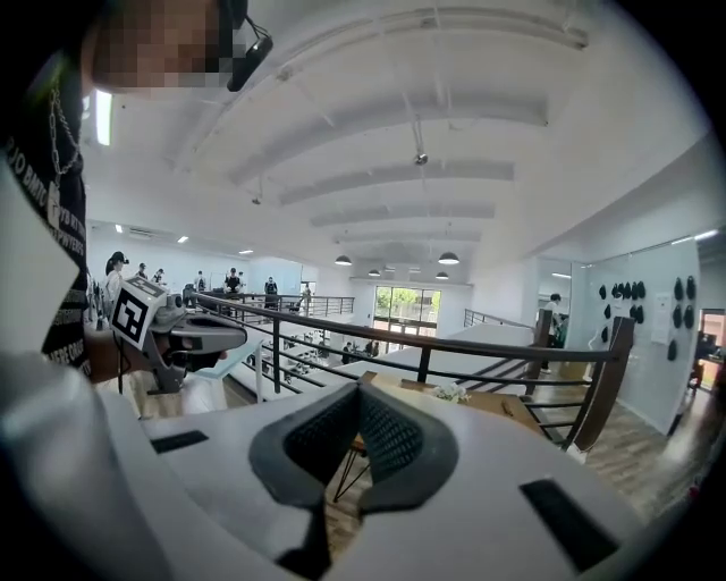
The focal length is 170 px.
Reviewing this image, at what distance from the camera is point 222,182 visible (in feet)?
9.372

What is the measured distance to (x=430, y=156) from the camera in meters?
2.432

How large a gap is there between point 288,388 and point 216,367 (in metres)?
0.871

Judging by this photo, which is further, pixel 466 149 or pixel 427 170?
pixel 427 170

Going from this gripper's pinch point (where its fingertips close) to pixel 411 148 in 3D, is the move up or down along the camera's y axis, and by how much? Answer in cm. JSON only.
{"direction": "up", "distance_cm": 258.6}

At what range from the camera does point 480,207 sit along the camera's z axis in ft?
11.731

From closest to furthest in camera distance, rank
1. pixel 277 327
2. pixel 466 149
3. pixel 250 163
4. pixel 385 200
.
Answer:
pixel 277 327 → pixel 466 149 → pixel 250 163 → pixel 385 200

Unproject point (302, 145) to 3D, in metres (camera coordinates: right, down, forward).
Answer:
(-0.979, -2.465, 2.193)

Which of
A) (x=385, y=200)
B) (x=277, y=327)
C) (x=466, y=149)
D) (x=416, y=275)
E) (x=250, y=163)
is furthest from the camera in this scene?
(x=416, y=275)

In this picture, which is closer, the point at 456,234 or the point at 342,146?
the point at 342,146

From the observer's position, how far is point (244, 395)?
1582 mm

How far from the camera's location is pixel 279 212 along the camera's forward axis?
4.566 metres

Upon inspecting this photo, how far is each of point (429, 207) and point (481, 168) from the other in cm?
173.9

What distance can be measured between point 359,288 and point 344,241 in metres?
2.015

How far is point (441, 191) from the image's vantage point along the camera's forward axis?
3317 millimetres

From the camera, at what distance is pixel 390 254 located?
6.584 m

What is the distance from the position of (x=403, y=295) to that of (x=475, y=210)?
13.365ft

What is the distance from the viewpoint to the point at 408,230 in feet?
17.852

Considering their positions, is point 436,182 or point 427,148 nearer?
point 427,148

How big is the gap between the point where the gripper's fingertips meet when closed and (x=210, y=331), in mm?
214

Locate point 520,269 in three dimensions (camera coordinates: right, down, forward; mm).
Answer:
(3143, -530, 2679)

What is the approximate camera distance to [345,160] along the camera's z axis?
278.2 centimetres

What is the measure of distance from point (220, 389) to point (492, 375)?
9.936ft

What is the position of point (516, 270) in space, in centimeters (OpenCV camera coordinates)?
(318.4, -52.5, 280.9)

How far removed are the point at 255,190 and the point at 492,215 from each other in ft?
19.826

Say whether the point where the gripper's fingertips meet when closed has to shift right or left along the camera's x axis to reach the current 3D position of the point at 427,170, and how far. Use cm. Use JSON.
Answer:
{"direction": "right", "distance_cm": 127.5}

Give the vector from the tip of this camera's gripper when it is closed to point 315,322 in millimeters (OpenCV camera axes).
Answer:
(-377, 170, 1283)
